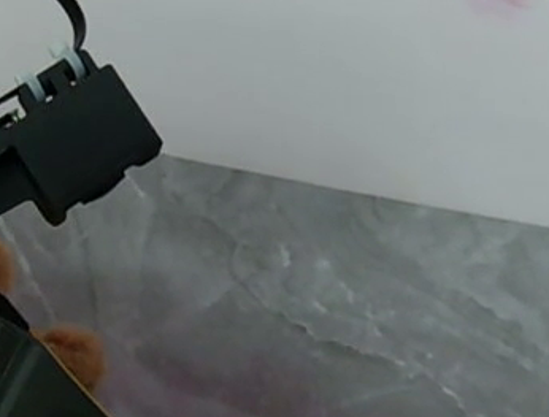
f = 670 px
(1) What's the straight distance from point (48, 130) over to point (516, 219)?
1) 13 centimetres
2) 47 centimetres
3) 89 centimetres
4) 25 centimetres
Solution: 2
(2) How much depth separates point (48, 130) from point (137, 313)?
1) 48 centimetres
2) 27 centimetres
Solution: 2
(3) For this image, determine the depth of point (338, 42).
1) 51 centimetres
2) 25 centimetres
Solution: 1
(4) What is the depth value of point (95, 210)?
1) 55 centimetres
2) 85 centimetres
Solution: 1
(5) From this vantage point, how far off is point (516, 219)?
1) 56 centimetres
2) 89 centimetres
Solution: 1
